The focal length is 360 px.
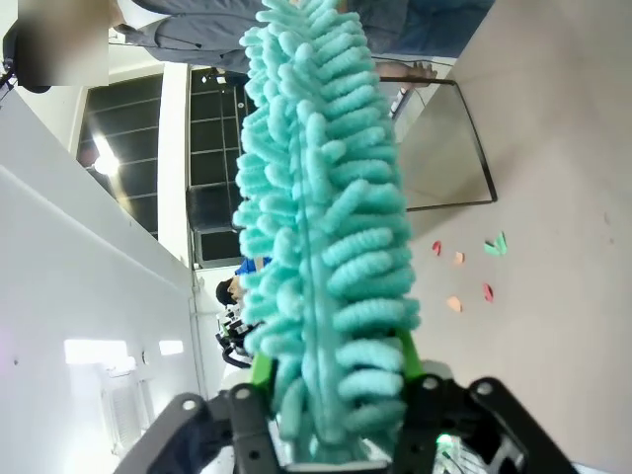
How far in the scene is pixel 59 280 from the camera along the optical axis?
2076 millimetres

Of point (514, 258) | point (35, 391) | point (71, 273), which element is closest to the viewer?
point (514, 258)

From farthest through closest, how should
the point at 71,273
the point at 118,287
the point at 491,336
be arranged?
1. the point at 118,287
2. the point at 71,273
3. the point at 491,336

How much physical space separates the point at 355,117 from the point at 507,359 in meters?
0.48

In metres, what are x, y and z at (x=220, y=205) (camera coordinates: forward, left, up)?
(5.908, 1.640, 0.655)

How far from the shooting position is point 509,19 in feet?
1.12

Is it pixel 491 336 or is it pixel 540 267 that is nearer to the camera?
pixel 540 267

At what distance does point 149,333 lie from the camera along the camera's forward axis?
11.783ft

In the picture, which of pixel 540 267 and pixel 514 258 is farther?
pixel 514 258

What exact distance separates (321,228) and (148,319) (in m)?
4.13

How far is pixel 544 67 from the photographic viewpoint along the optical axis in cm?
31.2

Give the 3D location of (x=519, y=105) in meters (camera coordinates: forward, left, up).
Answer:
(0.372, -0.255, 0.175)

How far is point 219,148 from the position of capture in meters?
6.02

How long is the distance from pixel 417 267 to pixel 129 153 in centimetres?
602.5

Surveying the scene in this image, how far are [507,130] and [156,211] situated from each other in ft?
19.14

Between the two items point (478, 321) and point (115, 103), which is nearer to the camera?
point (478, 321)

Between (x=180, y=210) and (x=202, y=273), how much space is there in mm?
1102

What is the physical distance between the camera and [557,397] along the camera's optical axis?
1.152 ft

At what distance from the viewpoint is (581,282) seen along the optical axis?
316 millimetres

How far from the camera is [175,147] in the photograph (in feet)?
18.64

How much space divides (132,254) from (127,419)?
1756 mm

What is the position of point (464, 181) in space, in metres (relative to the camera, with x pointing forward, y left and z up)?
(0.533, -0.238, 0.101)

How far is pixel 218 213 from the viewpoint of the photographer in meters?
5.86
